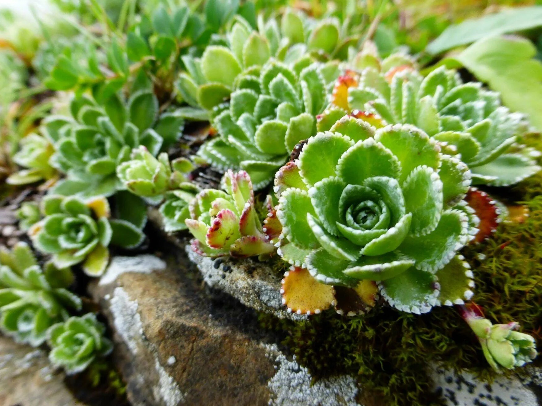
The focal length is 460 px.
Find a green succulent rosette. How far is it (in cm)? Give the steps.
Pixel: (378, 214)
Edge pixels: (289, 162), (470, 273)
Size in the image = sqrt((470 - 289)^2 + (273 - 162)^2) = 212 px
Physical size ≈ 4.0 cm
Depth = focal length * physical size / size in the image = 460 * 4.0 / 212 = 8.7 cm
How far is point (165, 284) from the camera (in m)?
0.126
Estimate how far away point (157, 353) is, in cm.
11.3
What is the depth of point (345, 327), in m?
0.099
